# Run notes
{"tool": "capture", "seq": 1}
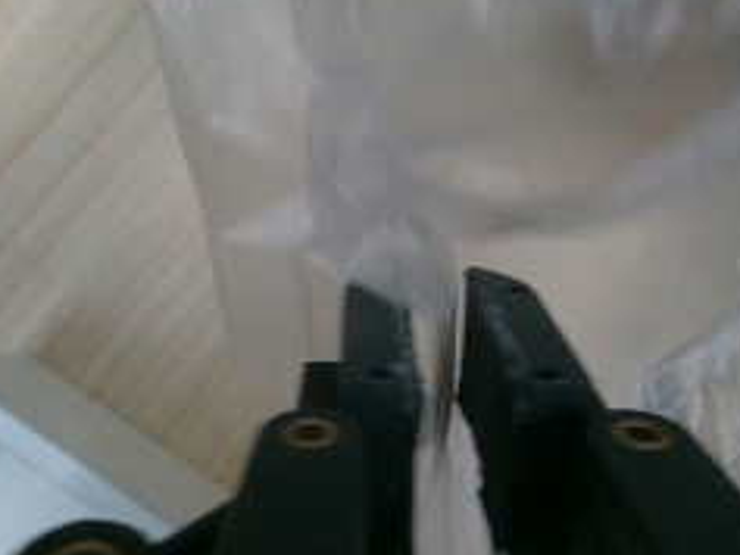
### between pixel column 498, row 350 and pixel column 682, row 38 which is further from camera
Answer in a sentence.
Pixel column 682, row 38 is more distant.

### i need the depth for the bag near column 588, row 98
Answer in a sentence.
The bag near column 588, row 98 sits about 192mm away.

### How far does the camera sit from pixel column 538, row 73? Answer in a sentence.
The depth is 193mm.

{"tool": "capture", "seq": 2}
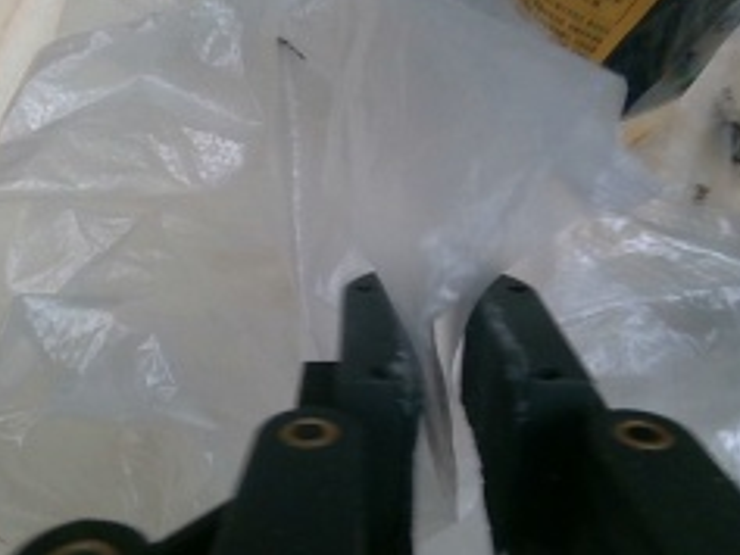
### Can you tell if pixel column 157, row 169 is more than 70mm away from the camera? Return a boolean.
true

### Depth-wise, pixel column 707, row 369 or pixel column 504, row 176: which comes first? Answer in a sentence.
The closer one is pixel column 504, row 176.

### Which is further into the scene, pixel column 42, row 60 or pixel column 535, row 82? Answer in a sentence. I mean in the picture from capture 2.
Pixel column 42, row 60 lies farther out.

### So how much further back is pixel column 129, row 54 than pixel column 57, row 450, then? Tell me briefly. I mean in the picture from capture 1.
Roughly 92mm.

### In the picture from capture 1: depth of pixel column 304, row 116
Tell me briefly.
188mm, roughly.

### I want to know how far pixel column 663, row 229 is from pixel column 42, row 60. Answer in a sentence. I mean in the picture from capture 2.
I'd say 157mm.

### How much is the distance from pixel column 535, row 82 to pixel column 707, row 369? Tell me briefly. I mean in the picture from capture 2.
approx 71mm

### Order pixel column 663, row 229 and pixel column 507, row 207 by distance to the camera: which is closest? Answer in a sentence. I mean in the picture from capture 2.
Pixel column 507, row 207 sits closer.

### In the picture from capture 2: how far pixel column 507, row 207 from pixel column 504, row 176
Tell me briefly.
Close to 5mm.

